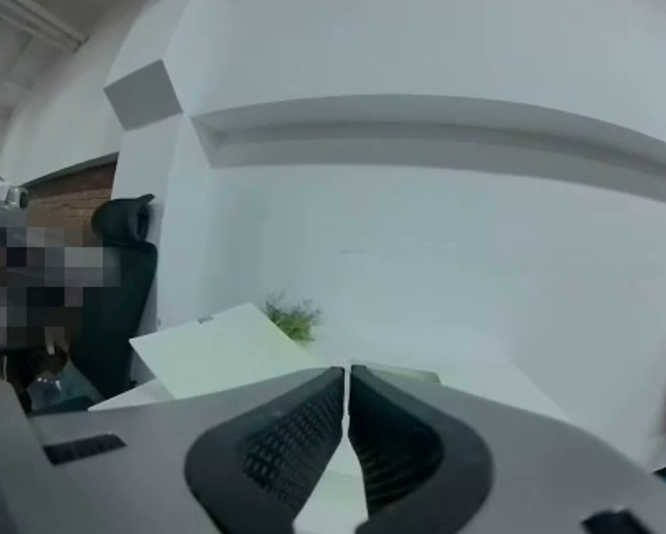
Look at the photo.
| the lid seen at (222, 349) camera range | 405 millimetres |
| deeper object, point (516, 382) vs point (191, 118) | point (191, 118) |
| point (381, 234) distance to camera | 757 millimetres |
